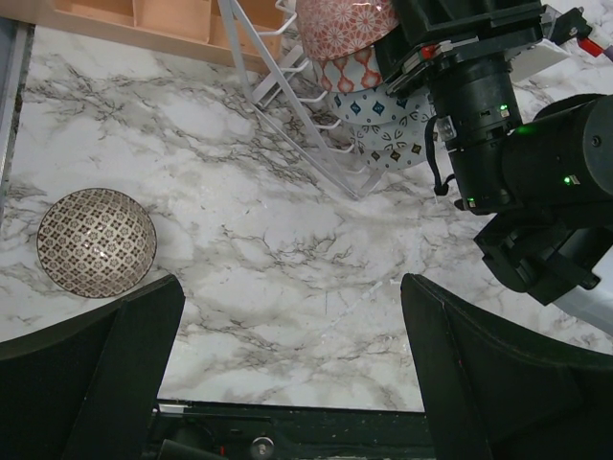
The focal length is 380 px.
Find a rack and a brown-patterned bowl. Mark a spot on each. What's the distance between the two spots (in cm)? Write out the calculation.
Rack: pixel (358, 181), depth ~ 51.1 cm
Brown-patterned bowl: pixel (97, 241), depth ~ 40.8 cm
Gap in the image plane ~ 30.9 cm
Depth gap = 51.1 - 40.8 = 10.3 cm
Straight-line distance = sqrt(gap in the image plane**2 + depth gap**2) = sqrt(30.9**2 + 10.3**2) = 32.6 cm
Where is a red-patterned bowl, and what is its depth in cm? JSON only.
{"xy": [335, 28], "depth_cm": 28.7}
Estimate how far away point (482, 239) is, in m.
0.302
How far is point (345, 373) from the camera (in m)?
0.502
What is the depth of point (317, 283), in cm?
49.6
